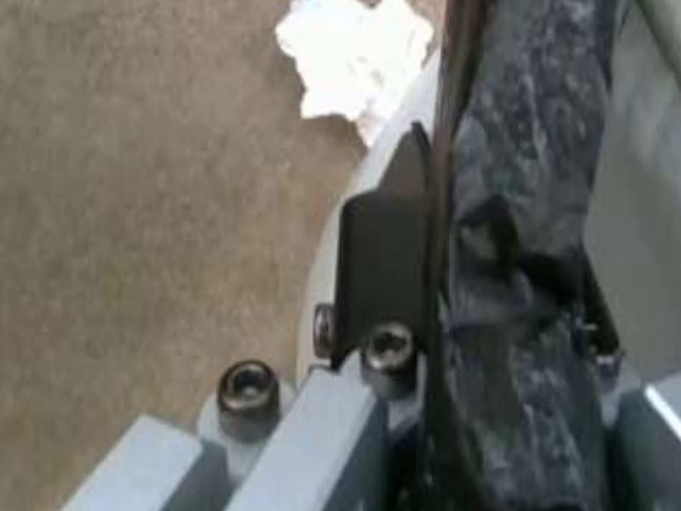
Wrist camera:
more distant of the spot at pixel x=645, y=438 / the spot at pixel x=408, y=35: spot at pixel x=408, y=35
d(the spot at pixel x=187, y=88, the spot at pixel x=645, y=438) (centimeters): 39.1
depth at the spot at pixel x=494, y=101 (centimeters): 8.3
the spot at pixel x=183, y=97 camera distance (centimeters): 44.0
